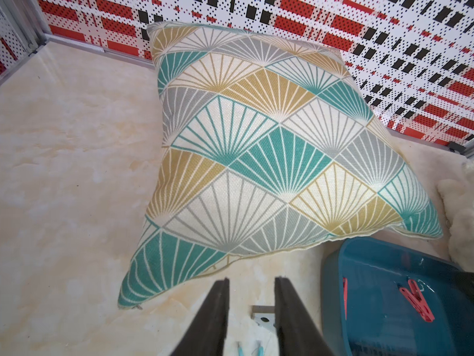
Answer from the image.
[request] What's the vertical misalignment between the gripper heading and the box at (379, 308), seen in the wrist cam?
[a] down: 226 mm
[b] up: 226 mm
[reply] a
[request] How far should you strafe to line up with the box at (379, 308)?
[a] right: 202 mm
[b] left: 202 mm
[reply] a
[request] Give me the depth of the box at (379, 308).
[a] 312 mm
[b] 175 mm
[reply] a
